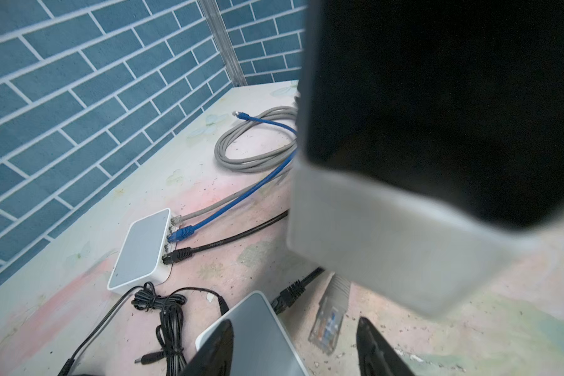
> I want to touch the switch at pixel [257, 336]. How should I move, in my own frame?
Left: 0.028 meters, down: 0.082 meters, forward: 0.051 meters
